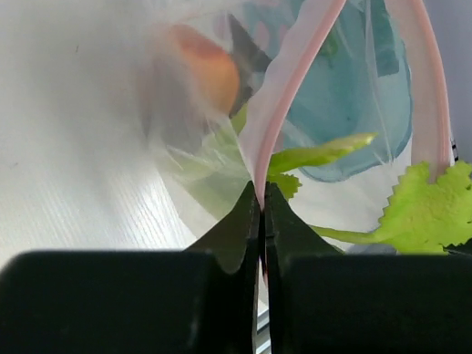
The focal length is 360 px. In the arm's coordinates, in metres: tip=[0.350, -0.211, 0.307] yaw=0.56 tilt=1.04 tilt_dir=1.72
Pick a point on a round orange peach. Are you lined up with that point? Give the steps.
Round orange peach: at (205, 73)
Spot straight below the gripper: (120, 170)
Gap right in the picture ≈ 0.091 m
Gap up in the picture ≈ 0.119 m
Picture right, in the arm's axes = (cos(yaw), sin(yaw)) = (cos(0.56), sin(0.56)) = (0.847, 0.531)
Picture up, in the arm's axes = (-sin(yaw), cos(yaw)) = (-0.531, 0.847)
Move = gap right · picture right + gap up · picture up = 0.091 · (0.847, 0.531) + 0.119 · (-0.531, 0.847) = (0.014, 0.149) m
New position = tip + move = (0.350, -0.211) + (0.014, 0.149) = (0.364, -0.062) m
Distance to move = √(0.014² + 0.149²) = 0.150 m
Lined up (within 0.02 m)? 0.150 ≥ 0.02, so no
